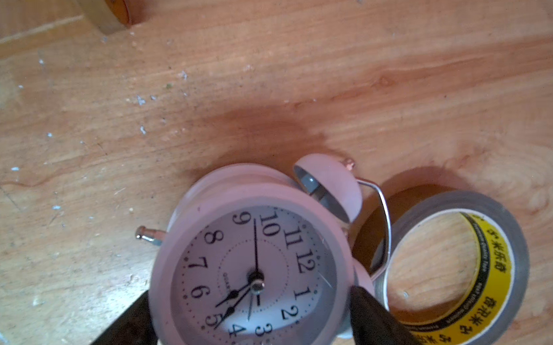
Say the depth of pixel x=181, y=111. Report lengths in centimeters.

12.0 centimeters

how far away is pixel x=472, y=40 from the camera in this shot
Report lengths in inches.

5.9 inches

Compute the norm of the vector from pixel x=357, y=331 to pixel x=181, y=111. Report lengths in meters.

0.128 meters

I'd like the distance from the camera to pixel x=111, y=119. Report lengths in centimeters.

11.3 centimeters

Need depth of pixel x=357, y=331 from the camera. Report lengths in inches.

3.7 inches

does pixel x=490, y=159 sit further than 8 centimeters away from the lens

yes

